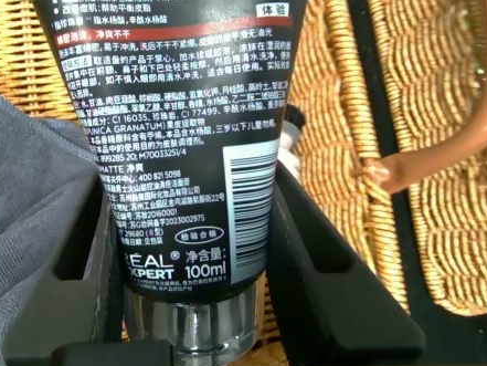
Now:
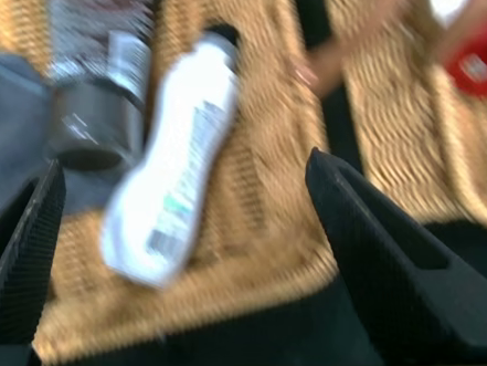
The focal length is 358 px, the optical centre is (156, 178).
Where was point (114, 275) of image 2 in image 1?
hidden
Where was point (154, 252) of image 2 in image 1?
hidden
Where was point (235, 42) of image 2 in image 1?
[300, 127]
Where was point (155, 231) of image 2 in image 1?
hidden
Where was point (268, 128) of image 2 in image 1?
[333, 220]
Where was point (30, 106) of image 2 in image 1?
[86, 182]
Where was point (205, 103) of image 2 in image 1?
hidden
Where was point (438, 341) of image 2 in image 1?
on the gripper
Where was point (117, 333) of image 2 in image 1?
out of view
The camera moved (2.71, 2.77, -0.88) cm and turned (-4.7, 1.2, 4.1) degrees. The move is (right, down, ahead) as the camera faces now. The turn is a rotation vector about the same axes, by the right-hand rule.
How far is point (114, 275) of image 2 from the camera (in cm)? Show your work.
In image 1: hidden, so can't triangulate
Depth ≈ 20.4 cm
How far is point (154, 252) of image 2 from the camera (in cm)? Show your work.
In image 1: hidden, so can't triangulate
Depth ≈ 18.1 cm
